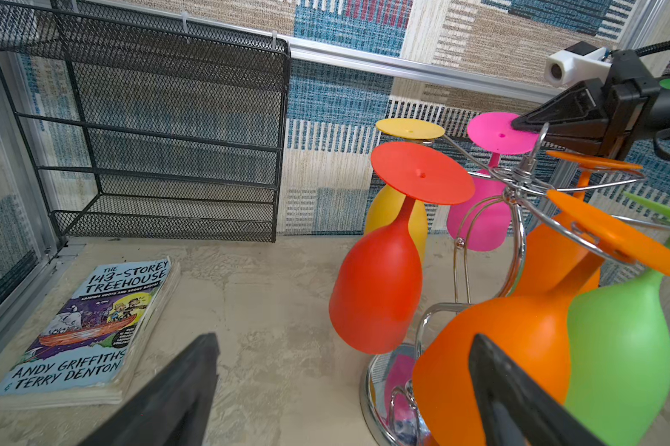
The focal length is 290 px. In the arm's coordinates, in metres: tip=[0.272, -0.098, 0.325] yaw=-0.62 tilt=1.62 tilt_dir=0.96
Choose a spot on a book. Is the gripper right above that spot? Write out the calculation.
Book: pixel (75, 367)
Spot straight below the gripper: below the picture
Offset right in the picture ≈ -0.264 m
Offset up in the picture ≈ 0.153 m
Picture right, in the arm's axes = (cos(yaw), sin(yaw)) = (cos(-0.62), sin(-0.62)) = (0.814, -0.581)
Picture up, in the arm's axes = (-sin(yaw), cos(yaw)) = (0.581, 0.814)
Move = offset right × picture right + offset up × picture up = -0.264 × (0.814, -0.581) + 0.153 × (0.581, 0.814) = (-0.126, 0.278) m
Target = tip + move = (0.272, -0.098) + (-0.126, 0.278) = (0.146, 0.180) m
Length of the move = √((-0.126)² + 0.278²) = 0.305 m
Lined up (within 0.02 m)? 0.305 ≥ 0.02, so no
